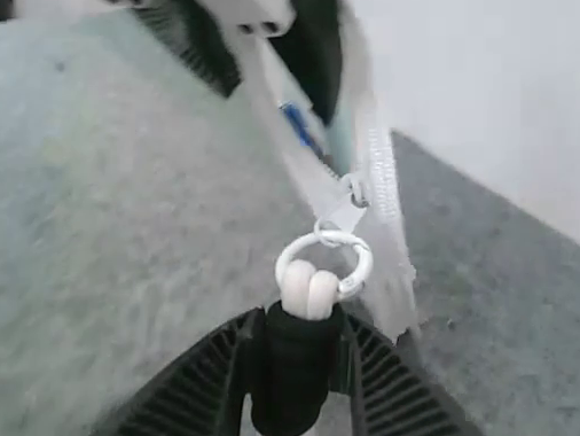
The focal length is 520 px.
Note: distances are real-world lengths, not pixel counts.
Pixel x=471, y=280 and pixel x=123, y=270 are 22.2 centimetres apart.
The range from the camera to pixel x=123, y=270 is 30.9 centimetres.
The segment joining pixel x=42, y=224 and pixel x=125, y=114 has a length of 13.2 centimetres.
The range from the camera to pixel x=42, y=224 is 32.9 centimetres.
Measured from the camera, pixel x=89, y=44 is 50.4 centimetres away.
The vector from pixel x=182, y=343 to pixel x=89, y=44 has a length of 34.8 centimetres.
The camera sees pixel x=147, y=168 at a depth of 38.1 centimetres.
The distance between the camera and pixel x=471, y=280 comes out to 34.2 centimetres.
